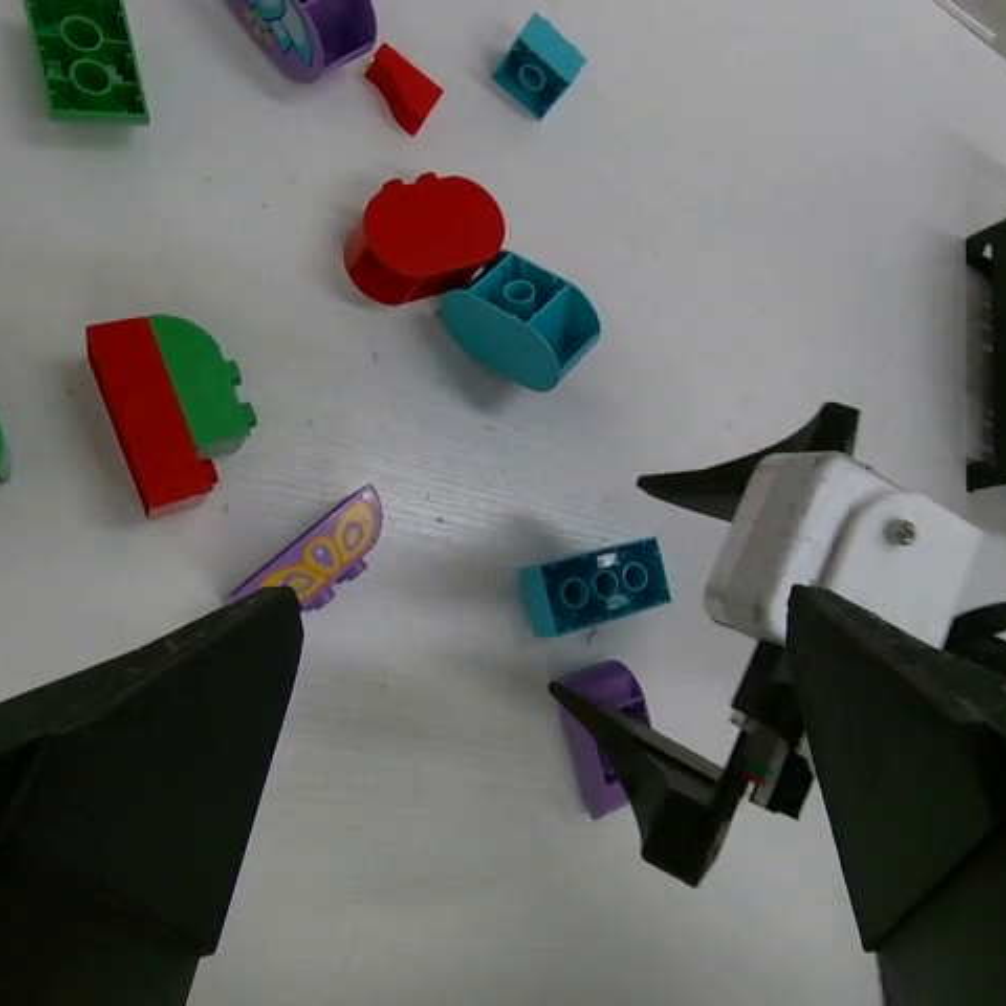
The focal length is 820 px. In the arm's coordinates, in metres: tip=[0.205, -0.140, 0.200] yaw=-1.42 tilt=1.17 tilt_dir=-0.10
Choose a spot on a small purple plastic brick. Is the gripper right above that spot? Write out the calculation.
Small purple plastic brick: pixel (323, 556)
Going straight down, the gripper lands at: (300, 650)
Offset right in the picture ≈ -0.001 m
Offset up in the picture ≈ 0.032 m
Picture right, in the arm's axes = (cos(yaw), sin(yaw)) = (cos(-1.42), sin(-1.42)) = (0.150, -0.989)
Picture up, in the arm's axes = (-sin(yaw), cos(yaw)) = (0.989, 0.150)
Move = offset right × picture right + offset up × picture up = -0.001 × (0.150, -0.989) + 0.032 × (0.989, 0.150) = (0.031, 0.006) m
New position = tip + move = (0.205, -0.140) + (0.031, 0.006) = (0.236, -0.134) m
Length of the move = √(0.031² + 0.006²) = 0.032 m
Lined up (within 0.02 m)? 0.032 ≥ 0.02, so no
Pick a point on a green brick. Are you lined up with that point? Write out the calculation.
Green brick: pixel (82, 36)
Going straight down, the gripper lands at: (300, 650)
Offset right in the picture ≈ -0.096 m
Offset up in the picture ≈ 0.215 m
Picture right, in the arm's axes = (cos(yaw), sin(yaw)) = (cos(-1.42), sin(-1.42)) = (0.150, -0.989)
Picture up, in the arm's axes = (-sin(yaw), cos(yaw)) = (0.989, 0.150)
Move = offset right × picture right + offset up × picture up = -0.096 × (0.150, -0.989) + 0.215 × (0.989, 0.150) = (0.198, 0.127) m
New position = tip + move = (0.205, -0.140) + (0.198, 0.127) = (0.403, -0.013) m
Length of the move = √(0.198² + 0.127²) = 0.235 m
Lined up (within 0.02 m)? 0.235 ≥ 0.02, so no
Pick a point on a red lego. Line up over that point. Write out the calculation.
Red lego: pixel (170, 472)
Going straight down, the gripper lands at: (300, 650)
Offset right in the picture ≈ -0.053 m
Offset up in the picture ≈ 0.056 m
Picture right, in the arm's axes = (cos(yaw), sin(yaw)) = (cos(-1.42), sin(-1.42)) = (0.150, -0.989)
Picture up, in the arm's axes = (-sin(yaw), cos(yaw)) = (0.989, 0.150)
Move = offset right × picture right + offset up × picture up = -0.053 × (0.150, -0.989) + 0.056 × (0.989, 0.150) = (0.047, 0.061) m
New position = tip + move = (0.205, -0.140) + (0.047, 0.061) = (0.252, -0.079) m
Length of the move = √(0.047² + 0.061²) = 0.077 m
Lined up before the move (within 0.02 m)? 0.077 ≥ 0.02, so no
